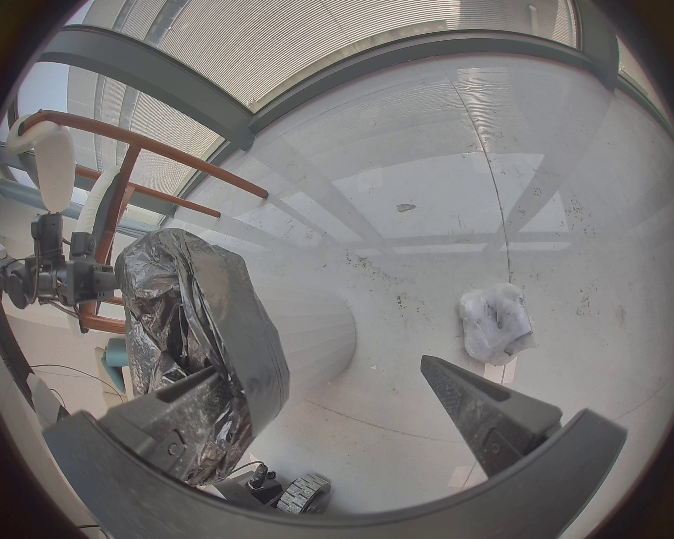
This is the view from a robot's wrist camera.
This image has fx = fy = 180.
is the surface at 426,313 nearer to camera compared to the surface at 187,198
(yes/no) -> Yes
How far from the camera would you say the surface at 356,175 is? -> About 14.5 inches
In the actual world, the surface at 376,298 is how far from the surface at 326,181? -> About 11.6 inches
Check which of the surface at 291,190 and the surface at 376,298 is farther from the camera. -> The surface at 291,190
